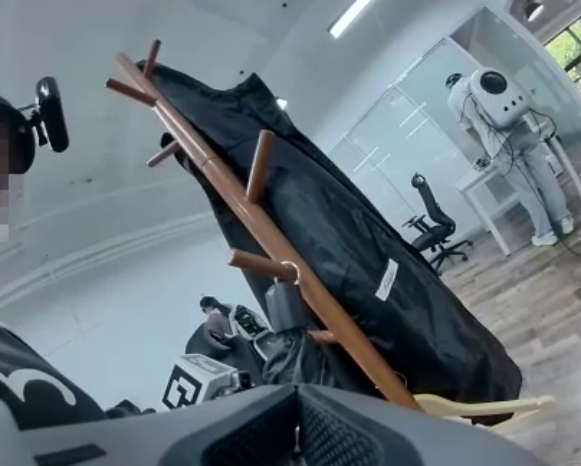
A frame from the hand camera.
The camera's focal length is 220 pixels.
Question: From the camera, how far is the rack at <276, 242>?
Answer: 0.28 metres

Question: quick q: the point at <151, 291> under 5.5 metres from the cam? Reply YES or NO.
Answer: YES

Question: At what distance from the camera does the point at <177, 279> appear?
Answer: 3.01 metres

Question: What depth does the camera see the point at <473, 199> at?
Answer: 1.74 metres

